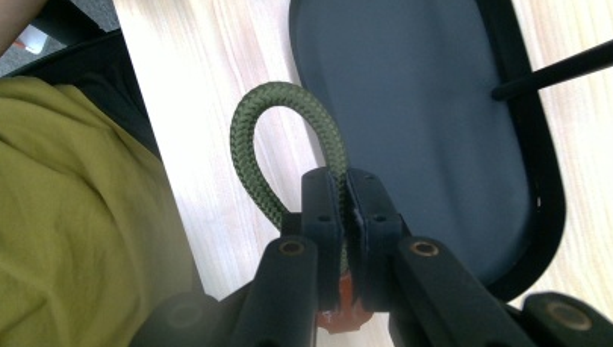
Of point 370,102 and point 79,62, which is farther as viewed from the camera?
point 79,62

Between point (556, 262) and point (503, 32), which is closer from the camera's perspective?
point (503, 32)

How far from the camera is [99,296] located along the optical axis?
318 mm

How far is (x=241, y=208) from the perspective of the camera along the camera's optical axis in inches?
10.95

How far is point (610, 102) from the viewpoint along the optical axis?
25.1 cm

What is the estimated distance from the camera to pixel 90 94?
366 mm

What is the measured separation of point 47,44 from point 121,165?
33.05 inches

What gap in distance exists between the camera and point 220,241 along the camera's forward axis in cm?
28.2

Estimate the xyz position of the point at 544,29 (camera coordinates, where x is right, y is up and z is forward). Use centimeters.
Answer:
(18.3, 11.1, 25.1)

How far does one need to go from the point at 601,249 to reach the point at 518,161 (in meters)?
0.100

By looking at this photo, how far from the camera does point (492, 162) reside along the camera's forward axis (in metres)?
0.256

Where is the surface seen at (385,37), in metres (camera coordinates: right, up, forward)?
(0.061, 0.106, 0.256)

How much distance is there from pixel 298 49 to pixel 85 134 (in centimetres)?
22.9

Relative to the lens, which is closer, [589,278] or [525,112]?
[525,112]

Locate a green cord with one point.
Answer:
(280, 137)

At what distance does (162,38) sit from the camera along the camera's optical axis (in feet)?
0.889

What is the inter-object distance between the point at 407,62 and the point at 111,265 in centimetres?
32.8

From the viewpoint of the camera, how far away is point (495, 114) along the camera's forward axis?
0.831ft
